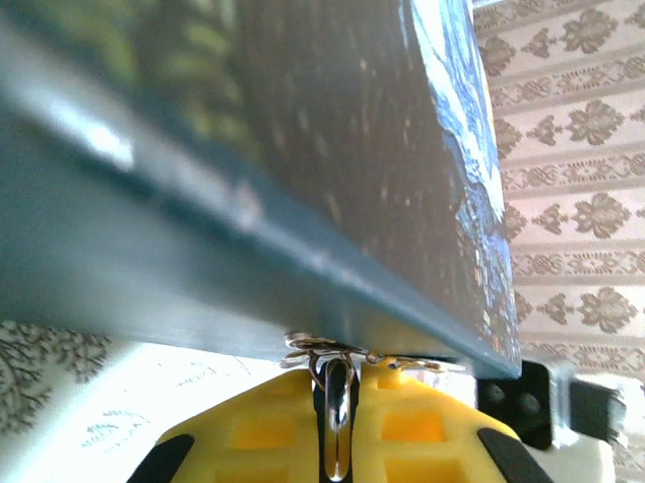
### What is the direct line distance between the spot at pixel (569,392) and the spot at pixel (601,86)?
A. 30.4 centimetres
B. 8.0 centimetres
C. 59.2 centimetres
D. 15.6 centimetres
C.

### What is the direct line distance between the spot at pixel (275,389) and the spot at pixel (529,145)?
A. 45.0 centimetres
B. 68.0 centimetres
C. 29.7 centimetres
B.

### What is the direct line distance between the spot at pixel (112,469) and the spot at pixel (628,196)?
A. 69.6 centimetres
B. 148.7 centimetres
A.

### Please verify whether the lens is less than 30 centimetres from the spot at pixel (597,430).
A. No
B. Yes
B.

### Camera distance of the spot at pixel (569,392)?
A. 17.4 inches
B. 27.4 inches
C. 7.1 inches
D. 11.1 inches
C.

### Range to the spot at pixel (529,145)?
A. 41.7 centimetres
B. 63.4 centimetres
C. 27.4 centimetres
B.

